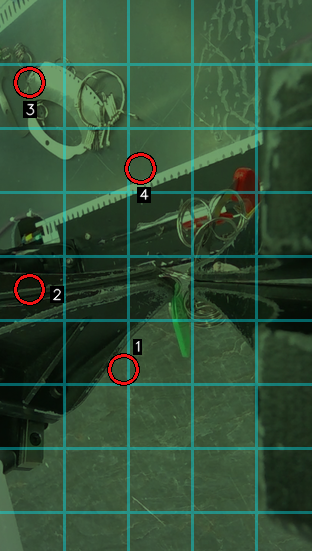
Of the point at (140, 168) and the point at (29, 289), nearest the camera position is the point at (29, 289).
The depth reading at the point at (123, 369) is 535 millimeters.
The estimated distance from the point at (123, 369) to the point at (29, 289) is 429 millimeters.
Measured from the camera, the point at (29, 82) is 537 millimeters away.
